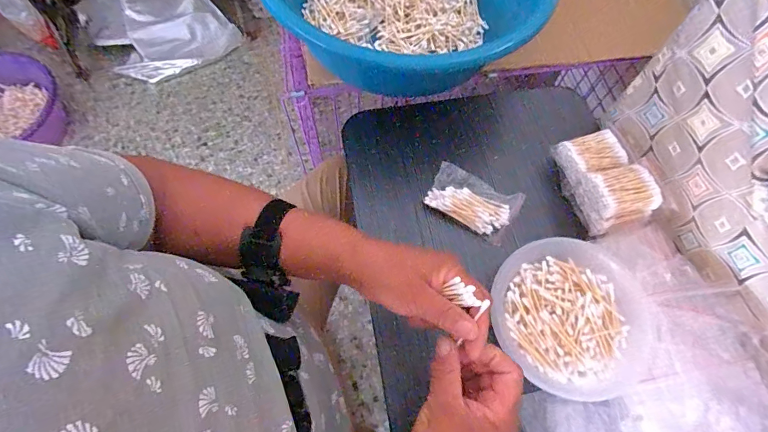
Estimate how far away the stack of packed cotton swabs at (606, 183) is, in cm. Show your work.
Endpoints: (587, 134), (624, 223)
Physical size: about 12.6 cm
Apparent size = sqrt((624 - 587)^2 + (223 - 134)^2) = 96 px
Focal length: about 400 px
Distance from the camera = focal length * physical size / apparent size = 400 * 12.6 / 96 = 52.5 cm
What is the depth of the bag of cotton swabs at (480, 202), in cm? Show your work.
Endpoints: (434, 178), (514, 218)
Physical size: about 12.0 cm
Apparent size = sqrt((514 - 434)^2 + (218 - 178)^2) = 89 px
Distance from the camera = focal length * physical size / apparent size = 400 * 12.0 / 89 = 53.9 cm
